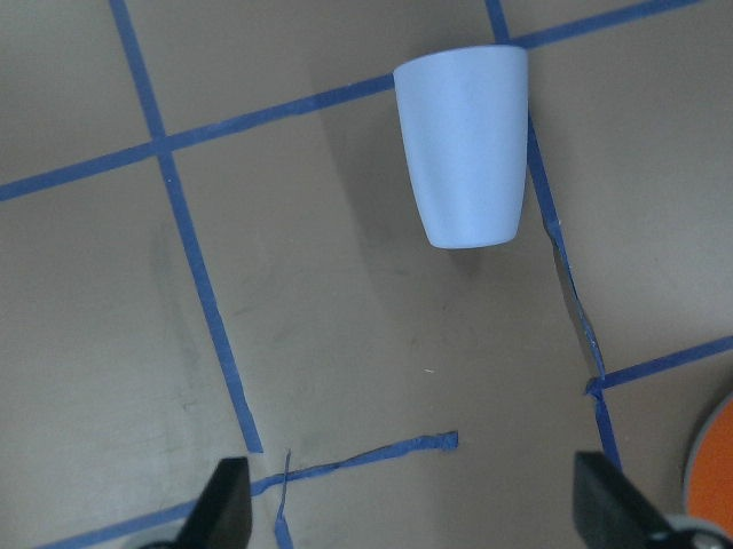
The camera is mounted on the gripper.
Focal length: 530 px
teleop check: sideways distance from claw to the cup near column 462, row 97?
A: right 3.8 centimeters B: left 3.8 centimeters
A

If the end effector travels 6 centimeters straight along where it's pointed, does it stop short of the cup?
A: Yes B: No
A

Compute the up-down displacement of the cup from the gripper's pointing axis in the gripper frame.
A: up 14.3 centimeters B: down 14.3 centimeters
A

